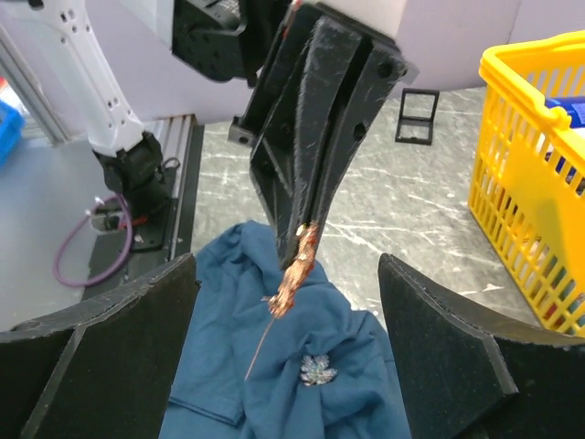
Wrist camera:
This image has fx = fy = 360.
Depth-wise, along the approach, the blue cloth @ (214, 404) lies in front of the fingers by 0.5 in.
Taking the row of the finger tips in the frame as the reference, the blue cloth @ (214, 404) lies below it.
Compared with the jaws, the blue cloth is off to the left.
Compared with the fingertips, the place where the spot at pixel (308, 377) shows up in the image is lower.
